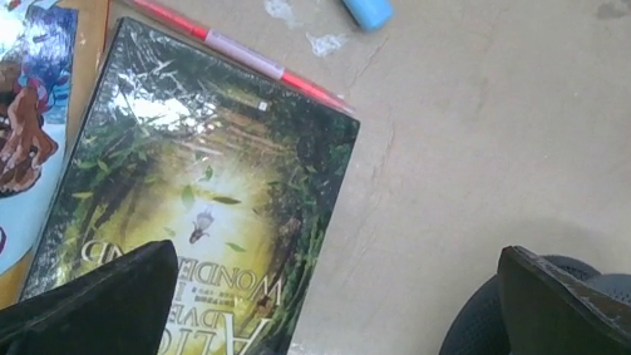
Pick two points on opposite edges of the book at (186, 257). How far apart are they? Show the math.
Actual span ≈ 14.8 cm
Edge pixels: (50, 212), (302, 296)
Span in pixels = sqrt((302 - 50)^2 + (296 - 212)^2) = 266 px
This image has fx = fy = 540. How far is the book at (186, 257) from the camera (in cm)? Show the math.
Distance = focal length * actual span / span in pixels = 540 * 14.8 / 266 = 30.0 cm
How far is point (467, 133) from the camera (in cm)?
39.2
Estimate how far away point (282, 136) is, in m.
0.313
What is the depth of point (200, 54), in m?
0.279
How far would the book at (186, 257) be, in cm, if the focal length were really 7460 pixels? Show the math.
Distance = focal length * actual span / span in pixels = 7460 * 14.8 / 266 = 415.1 cm
